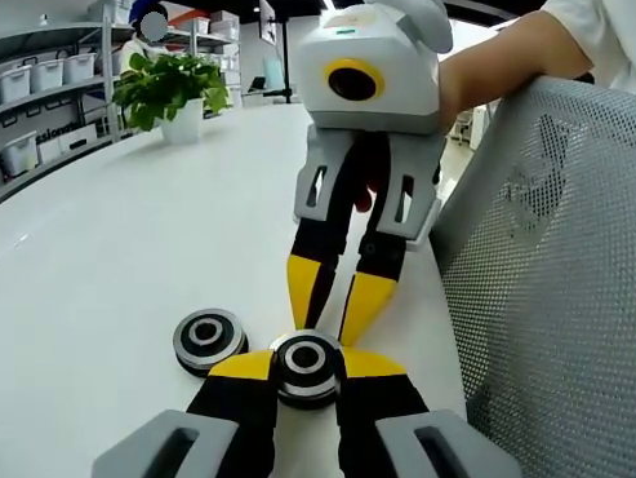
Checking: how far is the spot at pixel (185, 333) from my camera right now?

0.134 m

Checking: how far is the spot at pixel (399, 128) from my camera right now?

0.136 m

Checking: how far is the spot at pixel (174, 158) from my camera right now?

0.551 m

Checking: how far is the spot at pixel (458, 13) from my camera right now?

3.643 m

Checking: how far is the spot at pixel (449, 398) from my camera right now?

0.116 m

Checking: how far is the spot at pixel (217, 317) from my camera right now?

0.147 m

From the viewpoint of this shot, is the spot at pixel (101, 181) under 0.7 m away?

Yes

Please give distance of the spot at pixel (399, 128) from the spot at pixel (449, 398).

0.150 m

